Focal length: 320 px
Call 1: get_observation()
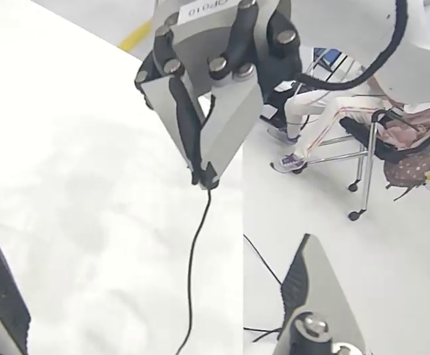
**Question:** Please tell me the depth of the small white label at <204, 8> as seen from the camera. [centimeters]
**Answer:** around 17 cm

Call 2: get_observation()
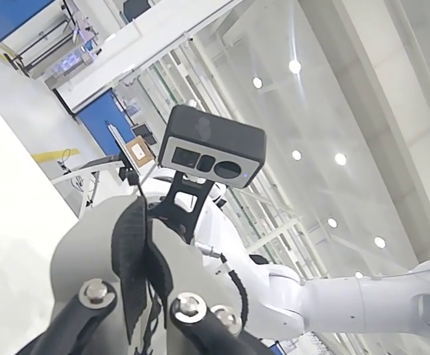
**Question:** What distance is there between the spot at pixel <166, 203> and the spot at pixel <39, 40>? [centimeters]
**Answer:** around 505 cm

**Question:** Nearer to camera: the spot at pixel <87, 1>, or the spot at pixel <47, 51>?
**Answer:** the spot at pixel <47, 51>

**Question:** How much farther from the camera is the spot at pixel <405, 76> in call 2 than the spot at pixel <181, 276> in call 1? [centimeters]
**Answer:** 385 cm

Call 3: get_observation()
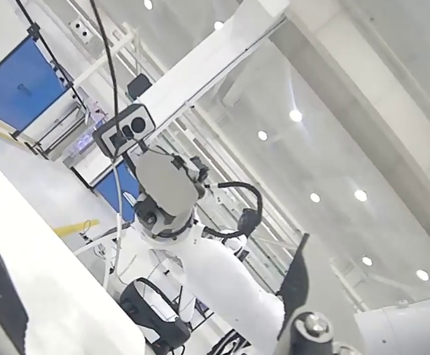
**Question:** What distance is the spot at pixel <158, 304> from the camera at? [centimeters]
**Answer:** around 256 cm

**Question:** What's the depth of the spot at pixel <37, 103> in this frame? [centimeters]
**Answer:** around 397 cm

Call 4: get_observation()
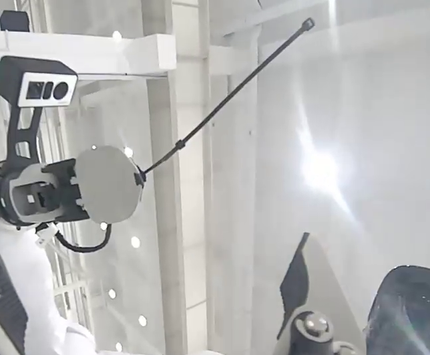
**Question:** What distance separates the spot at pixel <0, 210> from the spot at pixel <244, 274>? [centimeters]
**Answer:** around 467 cm

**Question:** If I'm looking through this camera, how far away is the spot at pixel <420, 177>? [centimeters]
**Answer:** around 323 cm

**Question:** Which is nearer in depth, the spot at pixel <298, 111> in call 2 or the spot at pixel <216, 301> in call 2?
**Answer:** the spot at pixel <216, 301> in call 2

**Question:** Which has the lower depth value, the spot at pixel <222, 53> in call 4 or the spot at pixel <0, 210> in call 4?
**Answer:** the spot at pixel <0, 210> in call 4

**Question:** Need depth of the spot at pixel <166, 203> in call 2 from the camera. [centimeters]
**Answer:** around 27 cm

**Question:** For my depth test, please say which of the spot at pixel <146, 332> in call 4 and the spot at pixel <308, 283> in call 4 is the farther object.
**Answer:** the spot at pixel <146, 332> in call 4

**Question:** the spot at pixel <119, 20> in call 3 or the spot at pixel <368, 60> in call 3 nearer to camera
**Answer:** the spot at pixel <368, 60> in call 3

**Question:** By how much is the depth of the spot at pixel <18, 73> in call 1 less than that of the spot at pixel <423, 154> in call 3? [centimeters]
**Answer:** 392 cm

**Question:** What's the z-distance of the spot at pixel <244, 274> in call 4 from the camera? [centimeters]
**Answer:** around 469 cm

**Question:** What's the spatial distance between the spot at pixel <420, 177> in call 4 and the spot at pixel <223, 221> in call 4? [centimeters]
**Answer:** around 244 cm

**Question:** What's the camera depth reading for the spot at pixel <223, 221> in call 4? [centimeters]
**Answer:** around 488 cm

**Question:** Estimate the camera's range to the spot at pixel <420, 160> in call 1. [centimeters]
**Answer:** around 211 cm

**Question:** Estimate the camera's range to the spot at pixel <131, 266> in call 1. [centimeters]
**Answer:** around 29 cm

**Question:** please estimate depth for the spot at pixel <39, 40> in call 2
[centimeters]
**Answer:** around 427 cm

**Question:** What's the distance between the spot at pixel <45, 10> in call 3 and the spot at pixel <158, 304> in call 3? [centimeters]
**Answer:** around 483 cm

